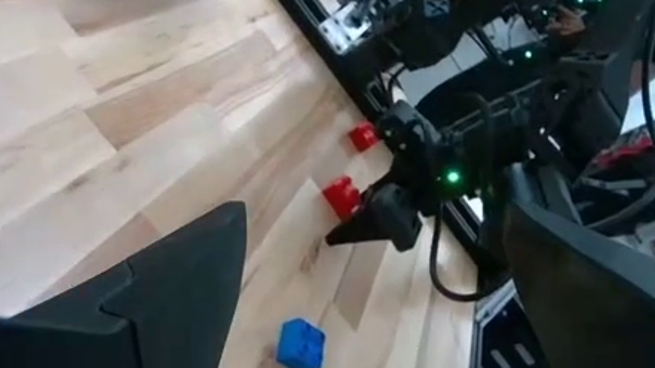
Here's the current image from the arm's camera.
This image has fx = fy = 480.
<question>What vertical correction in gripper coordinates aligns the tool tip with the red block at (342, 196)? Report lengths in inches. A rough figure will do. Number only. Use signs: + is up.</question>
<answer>-7</answer>
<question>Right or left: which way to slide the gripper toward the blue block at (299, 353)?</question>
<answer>left</answer>
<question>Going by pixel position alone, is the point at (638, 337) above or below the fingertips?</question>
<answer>below</answer>
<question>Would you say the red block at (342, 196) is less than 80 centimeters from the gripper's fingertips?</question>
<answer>yes</answer>
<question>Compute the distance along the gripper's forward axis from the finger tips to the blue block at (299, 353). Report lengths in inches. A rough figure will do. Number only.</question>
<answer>8</answer>
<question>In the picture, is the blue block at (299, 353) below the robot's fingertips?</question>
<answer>yes</answer>
